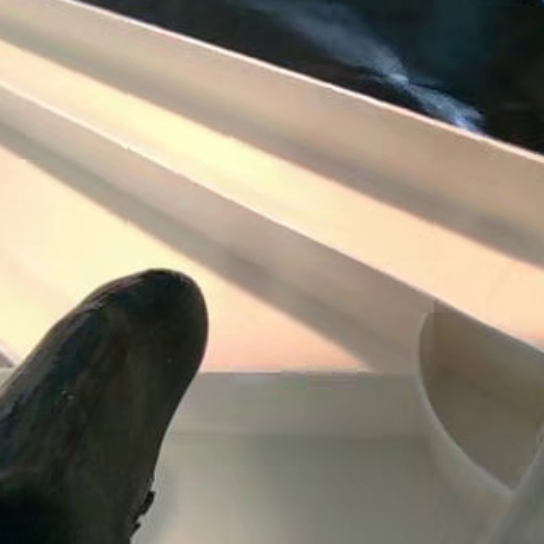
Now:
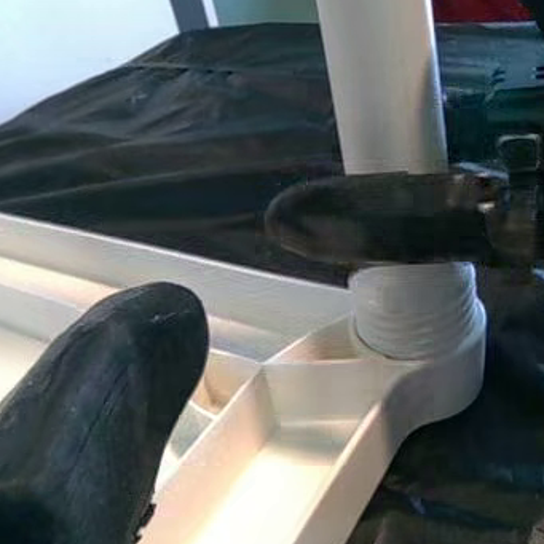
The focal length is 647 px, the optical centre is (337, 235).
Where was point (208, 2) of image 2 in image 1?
out of view
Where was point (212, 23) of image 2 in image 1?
out of view
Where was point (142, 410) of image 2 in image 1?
on the gripper
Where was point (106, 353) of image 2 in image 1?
on the gripper
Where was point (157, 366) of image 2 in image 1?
on the gripper
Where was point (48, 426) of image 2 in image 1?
on the gripper
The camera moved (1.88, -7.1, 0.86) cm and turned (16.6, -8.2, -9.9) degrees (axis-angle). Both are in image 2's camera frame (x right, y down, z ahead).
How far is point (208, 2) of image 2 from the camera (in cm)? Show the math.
Same point in image 1: out of view, so can't triangulate
Estimated depth ≈ 94.7 cm
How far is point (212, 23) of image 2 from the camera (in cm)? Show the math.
Same point in image 1: out of view, so can't triangulate
Estimated depth ≈ 96.0 cm
